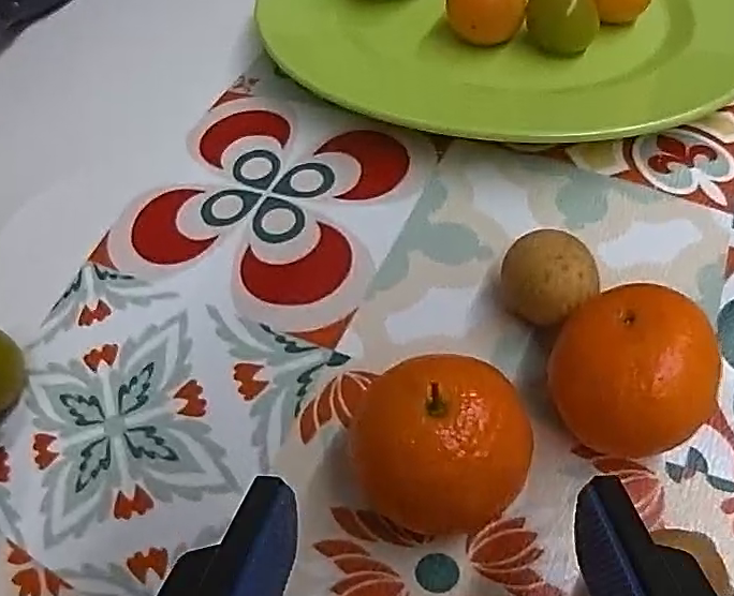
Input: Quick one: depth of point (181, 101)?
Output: 10.2 in or so.
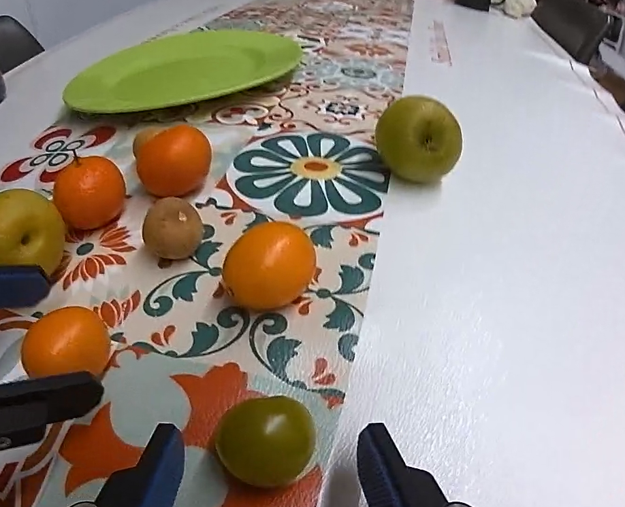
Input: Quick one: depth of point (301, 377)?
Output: 5.8 in or so.
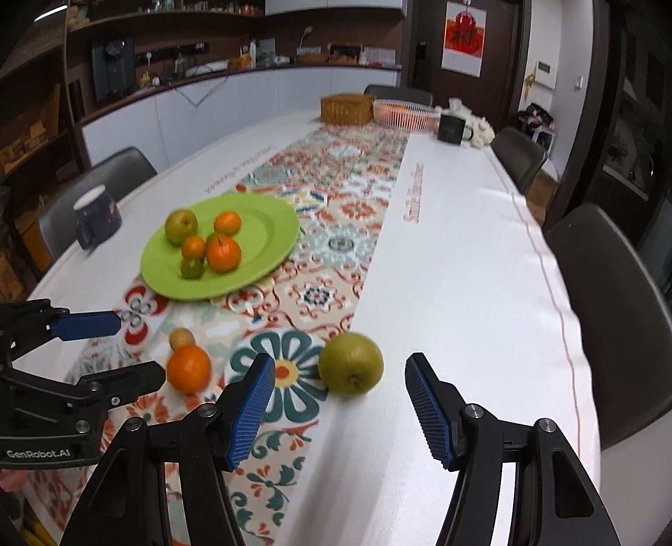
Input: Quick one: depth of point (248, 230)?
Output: 13.8 in or so.
